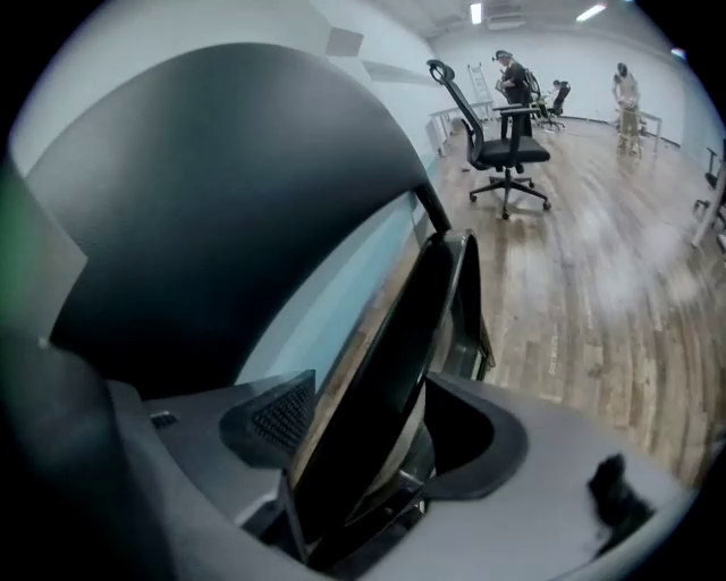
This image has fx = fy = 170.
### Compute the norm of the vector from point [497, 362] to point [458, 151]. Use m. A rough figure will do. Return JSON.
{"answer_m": 3.55}

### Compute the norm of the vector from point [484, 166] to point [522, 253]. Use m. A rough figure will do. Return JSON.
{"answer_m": 0.72}

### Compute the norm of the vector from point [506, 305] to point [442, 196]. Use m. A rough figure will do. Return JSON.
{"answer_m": 1.42}

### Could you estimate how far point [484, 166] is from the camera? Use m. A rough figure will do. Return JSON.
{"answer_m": 0.97}

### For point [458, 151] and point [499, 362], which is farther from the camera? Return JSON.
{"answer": "point [458, 151]"}

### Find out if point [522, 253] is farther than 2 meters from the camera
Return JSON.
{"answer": false}

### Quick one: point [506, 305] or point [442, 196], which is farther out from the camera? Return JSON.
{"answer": "point [442, 196]"}

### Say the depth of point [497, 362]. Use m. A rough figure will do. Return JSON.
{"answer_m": 0.62}

